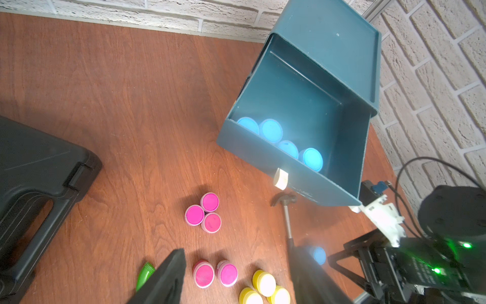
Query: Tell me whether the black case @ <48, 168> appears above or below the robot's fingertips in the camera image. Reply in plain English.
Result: The black case @ <48, 168> appears above the robot's fingertips in the camera image.
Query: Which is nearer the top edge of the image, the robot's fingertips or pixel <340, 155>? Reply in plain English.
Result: Pixel <340, 155> is closer to the top edge than the robot's fingertips.
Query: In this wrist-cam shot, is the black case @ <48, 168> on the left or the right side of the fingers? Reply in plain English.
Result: To reach the black case @ <48, 168>, the hand has to go left.
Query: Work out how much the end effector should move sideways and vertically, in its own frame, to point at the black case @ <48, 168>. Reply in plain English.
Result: The in-plane displacement from the gripper axis to the black case @ <48, 168> amounts to 25.5 cm to the left and 2.7 cm down.
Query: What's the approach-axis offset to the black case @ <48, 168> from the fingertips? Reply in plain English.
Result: The axial distance from the jaws to the black case @ <48, 168> is 13.3 cm.
